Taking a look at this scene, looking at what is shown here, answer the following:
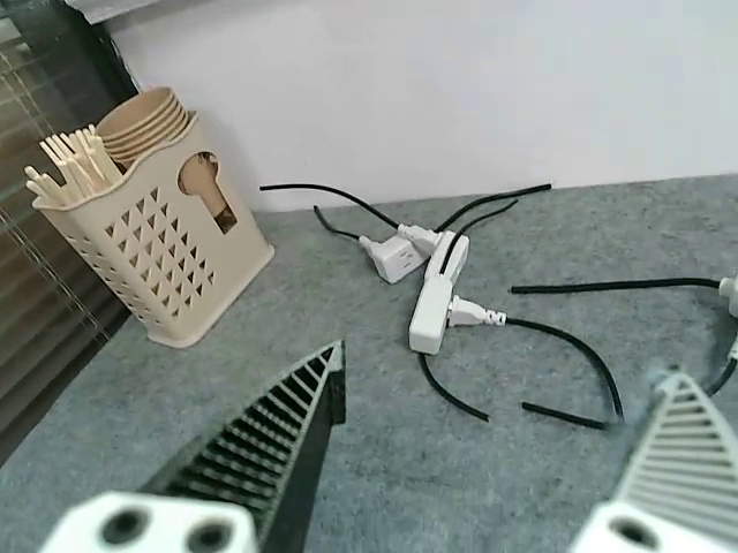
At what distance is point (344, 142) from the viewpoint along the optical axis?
509 millimetres

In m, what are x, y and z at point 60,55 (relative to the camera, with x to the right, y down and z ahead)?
(-0.282, -0.203, 0.478)

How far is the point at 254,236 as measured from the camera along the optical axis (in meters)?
0.51

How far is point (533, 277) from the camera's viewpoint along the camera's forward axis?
1.281ft

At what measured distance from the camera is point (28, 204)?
0.47 metres

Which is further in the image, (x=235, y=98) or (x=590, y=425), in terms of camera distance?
(x=235, y=98)

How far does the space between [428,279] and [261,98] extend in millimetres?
263

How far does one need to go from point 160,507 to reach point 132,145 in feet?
1.27

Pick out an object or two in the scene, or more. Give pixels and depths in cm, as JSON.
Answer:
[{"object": "white outlet strip", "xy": [437, 293], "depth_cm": 35.8}, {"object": "loose plug", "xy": [392, 257], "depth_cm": 42.5}, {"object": "beige perforated basket", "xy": [150, 242], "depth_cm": 41.5}]

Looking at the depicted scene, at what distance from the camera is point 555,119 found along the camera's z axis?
0.43 meters

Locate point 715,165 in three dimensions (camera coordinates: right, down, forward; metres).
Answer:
(0.274, -0.088, 0.411)

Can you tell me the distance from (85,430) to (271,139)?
0.32 m

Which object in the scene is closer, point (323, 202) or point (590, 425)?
point (590, 425)

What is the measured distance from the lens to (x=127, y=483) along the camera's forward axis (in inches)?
14.29

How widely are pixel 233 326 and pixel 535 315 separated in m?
0.26

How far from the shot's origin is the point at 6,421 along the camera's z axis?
0.47 metres

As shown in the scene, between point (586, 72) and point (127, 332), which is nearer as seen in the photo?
point (586, 72)

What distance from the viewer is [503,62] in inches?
16.11
